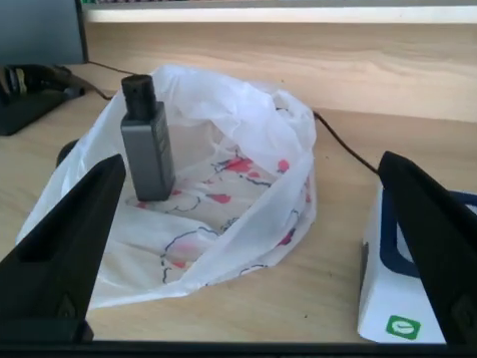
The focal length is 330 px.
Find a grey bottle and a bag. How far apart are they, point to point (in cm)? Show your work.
Grey bottle: pixel (146, 142), depth ~ 33.9 cm
Bag: pixel (243, 227), depth ~ 29.3 cm
Difference in the image plane ~ 12.5 cm
Depth difference = 33.9 - 29.3 = 4.6 cm
Straight-line distance = sqrt(difference in the image plane**2 + depth difference**2) = sqrt(12.5**2 + 4.6**2) = 13.3 cm
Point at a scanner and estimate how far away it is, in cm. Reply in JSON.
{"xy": [412, 288], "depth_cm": 20.7}
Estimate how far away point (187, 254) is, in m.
0.30
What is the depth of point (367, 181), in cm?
40.2
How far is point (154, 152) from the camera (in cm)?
34.6
